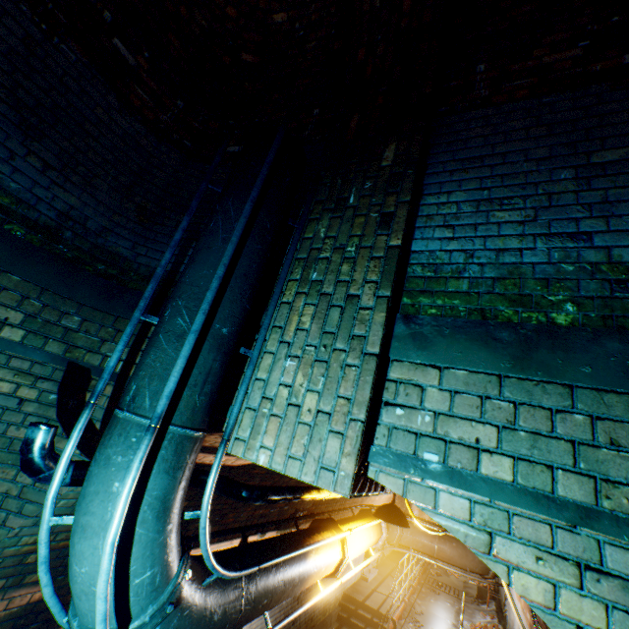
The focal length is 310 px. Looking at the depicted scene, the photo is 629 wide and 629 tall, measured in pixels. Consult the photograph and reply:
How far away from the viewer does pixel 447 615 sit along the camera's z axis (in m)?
12.5

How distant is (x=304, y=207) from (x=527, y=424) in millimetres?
1942

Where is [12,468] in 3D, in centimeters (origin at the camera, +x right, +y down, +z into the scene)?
(-224, 114, 233)

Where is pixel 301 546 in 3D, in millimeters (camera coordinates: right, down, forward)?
(-113, 1979, 2678)

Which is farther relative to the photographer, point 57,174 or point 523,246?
point 57,174

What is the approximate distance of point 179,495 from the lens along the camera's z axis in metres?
1.56

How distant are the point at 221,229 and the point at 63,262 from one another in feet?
5.69

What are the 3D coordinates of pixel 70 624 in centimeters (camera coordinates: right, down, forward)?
(-112, 142, 144)

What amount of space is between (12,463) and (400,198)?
11.1 feet

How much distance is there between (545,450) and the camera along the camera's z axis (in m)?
1.30

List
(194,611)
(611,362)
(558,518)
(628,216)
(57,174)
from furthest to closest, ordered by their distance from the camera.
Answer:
(57,174) → (194,611) → (628,216) → (611,362) → (558,518)

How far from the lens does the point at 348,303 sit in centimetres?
187

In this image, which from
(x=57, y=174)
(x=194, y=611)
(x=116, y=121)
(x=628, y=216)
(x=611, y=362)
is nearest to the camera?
(x=611, y=362)

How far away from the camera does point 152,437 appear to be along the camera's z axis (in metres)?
1.35

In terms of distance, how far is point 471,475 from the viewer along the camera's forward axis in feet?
4.44

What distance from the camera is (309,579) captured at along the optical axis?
116 inches

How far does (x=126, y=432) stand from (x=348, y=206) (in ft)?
6.16

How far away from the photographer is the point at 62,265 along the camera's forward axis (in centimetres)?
263

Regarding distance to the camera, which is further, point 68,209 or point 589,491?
point 68,209

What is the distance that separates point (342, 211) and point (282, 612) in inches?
314

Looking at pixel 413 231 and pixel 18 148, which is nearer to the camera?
pixel 413 231

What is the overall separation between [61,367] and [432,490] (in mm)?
2882

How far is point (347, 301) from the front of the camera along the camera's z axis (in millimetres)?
1881
